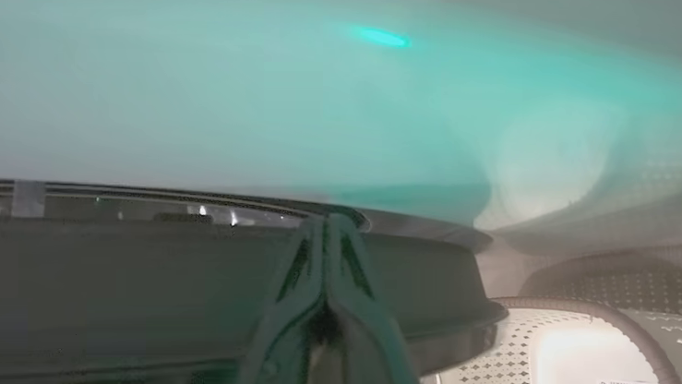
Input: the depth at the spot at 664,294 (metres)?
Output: It's 0.430m away.
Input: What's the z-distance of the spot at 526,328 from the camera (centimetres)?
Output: Estimated at 58.4cm.
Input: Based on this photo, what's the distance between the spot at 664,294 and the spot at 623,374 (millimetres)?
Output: Close to 101mm.
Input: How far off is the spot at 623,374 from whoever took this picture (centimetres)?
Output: About 46.8cm from the camera.
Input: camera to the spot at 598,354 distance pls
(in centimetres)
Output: 49.8cm, roughly.
